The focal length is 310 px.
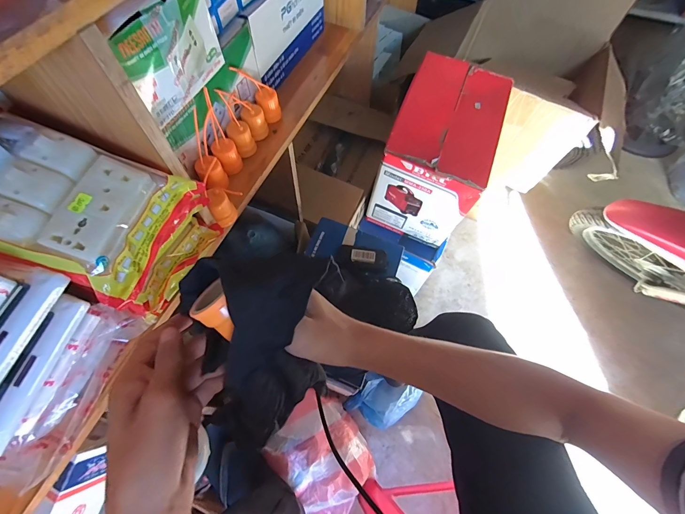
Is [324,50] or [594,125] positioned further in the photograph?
[594,125]

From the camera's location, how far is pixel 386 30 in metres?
1.23

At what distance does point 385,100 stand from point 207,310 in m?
1.00

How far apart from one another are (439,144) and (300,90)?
32.5cm

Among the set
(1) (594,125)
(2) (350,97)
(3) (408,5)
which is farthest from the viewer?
(3) (408,5)

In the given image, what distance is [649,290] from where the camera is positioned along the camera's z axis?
0.95m

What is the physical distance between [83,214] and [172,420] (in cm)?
20.4

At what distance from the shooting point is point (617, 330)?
3.732 ft

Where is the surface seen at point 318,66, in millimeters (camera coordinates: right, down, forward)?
(-51, -407, 671)

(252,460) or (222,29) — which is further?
(252,460)

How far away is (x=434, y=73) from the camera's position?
2.533 ft

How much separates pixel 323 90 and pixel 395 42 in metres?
0.84

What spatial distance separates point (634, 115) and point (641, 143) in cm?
15.0

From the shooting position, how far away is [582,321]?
114.5cm

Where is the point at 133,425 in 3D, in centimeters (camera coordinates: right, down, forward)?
(-14.6, 11.8, 21.8)

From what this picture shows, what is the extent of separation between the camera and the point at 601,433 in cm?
27.5

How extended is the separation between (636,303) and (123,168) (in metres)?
1.53

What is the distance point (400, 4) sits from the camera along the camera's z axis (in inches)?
46.91

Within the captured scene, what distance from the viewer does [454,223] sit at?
2.526 feet

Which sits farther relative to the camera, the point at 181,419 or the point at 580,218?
the point at 580,218

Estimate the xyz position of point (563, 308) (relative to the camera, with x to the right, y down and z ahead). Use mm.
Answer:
(798, 188, 1134)

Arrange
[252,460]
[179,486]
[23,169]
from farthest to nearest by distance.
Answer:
[252,460] > [23,169] > [179,486]

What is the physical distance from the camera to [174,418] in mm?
229
